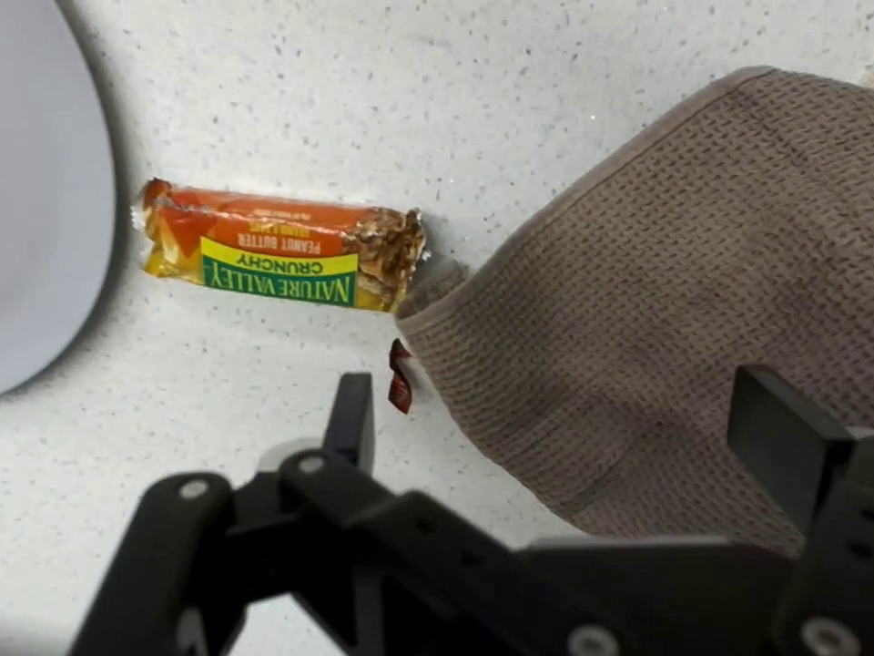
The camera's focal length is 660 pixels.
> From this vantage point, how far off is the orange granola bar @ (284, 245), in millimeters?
278 millimeters
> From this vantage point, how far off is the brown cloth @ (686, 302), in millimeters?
260 millimeters
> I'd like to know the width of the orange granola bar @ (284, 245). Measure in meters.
0.042 meters
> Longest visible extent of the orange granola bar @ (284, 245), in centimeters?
11.7 centimeters
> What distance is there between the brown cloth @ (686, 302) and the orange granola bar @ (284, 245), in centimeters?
16.4 centimeters
